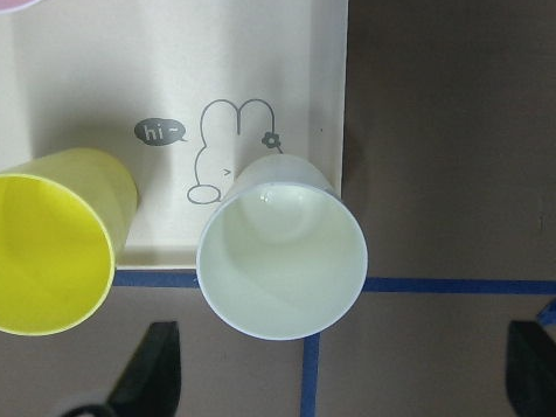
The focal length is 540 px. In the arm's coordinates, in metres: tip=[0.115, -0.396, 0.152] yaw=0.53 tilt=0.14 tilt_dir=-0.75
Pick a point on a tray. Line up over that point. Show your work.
Tray: pixel (193, 65)
Going straight down, the gripper lands at: (317, 176)
Error right in the picture: about -0.067 m
Error up in the picture: about 0.064 m
Picture right, in the arm's axes = (cos(yaw), sin(yaw)) = (cos(0.53), sin(0.53)) = (0.863, 0.506)
Picture up, in the arm's axes = (-sin(yaw), cos(yaw)) = (-0.506, 0.863)
Move = error right * picture right + error up * picture up = -0.067 * (0.863, 0.506) + 0.064 * (-0.506, 0.863) = (-0.090, 0.021) m
Goal = tip + move = (0.115, -0.396) + (-0.090, 0.021) = (0.025, -0.375) m
Distance to move = sqrt((-0.090)^2 + 0.021^2) = 0.092 m
Lined up before moving (within 0.02 m)? 0.092 >= 0.02, so no
